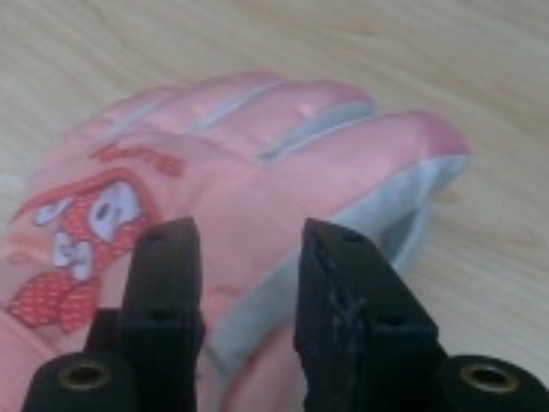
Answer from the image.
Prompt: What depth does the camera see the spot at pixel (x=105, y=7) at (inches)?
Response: 11.9 in.

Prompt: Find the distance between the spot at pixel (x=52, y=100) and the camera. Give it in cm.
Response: 27.0 cm.

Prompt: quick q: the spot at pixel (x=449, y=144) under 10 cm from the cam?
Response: No.

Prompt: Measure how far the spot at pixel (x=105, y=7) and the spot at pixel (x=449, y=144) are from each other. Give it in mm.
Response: 189 mm.

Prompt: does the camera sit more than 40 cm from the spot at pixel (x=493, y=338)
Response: No.

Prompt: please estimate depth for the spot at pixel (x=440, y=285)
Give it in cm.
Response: 25.5 cm.

